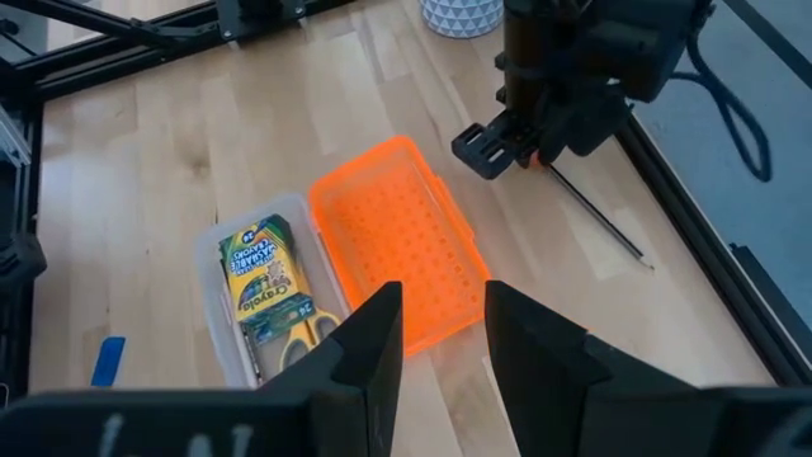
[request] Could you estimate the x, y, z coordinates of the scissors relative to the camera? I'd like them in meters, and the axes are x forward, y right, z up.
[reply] (0.418, -0.094, -0.104)
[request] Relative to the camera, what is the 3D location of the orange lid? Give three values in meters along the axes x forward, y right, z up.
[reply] (0.456, -0.015, 0.007)
